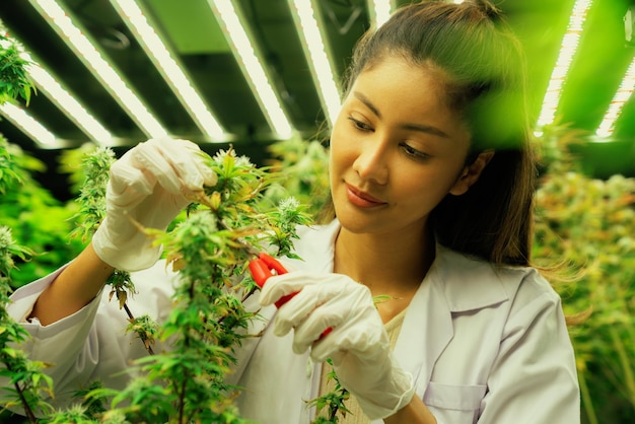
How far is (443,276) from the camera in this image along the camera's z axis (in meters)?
1.59

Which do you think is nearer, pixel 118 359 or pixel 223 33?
pixel 118 359

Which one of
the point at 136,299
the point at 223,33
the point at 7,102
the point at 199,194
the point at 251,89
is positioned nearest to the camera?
the point at 199,194

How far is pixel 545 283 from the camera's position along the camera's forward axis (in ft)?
5.22

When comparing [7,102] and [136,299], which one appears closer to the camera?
[7,102]

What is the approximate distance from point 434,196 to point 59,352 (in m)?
0.79

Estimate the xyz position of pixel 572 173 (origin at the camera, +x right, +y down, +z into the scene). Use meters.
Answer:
(1.39, -0.21, 3.58)

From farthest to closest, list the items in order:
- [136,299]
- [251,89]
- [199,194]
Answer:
1. [251,89]
2. [136,299]
3. [199,194]

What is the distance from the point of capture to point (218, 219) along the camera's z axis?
0.92 m

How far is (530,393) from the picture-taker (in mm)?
1314

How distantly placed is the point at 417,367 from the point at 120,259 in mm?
652

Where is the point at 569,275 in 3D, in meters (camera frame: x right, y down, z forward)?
(0.76, 0.19, 1.99)

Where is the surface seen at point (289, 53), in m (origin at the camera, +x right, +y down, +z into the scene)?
(-0.17, -0.96, 3.99)

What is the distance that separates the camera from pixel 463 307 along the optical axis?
1513 millimetres

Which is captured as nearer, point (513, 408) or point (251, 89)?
point (513, 408)

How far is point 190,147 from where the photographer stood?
41.3 inches

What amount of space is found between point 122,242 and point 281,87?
321 centimetres

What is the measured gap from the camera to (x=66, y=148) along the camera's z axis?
209 inches

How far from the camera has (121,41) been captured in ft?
12.3

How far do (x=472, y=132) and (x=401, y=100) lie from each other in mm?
209

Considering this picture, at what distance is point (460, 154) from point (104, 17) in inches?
110

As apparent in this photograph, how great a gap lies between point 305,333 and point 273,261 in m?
0.12

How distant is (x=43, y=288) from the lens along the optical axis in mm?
1199
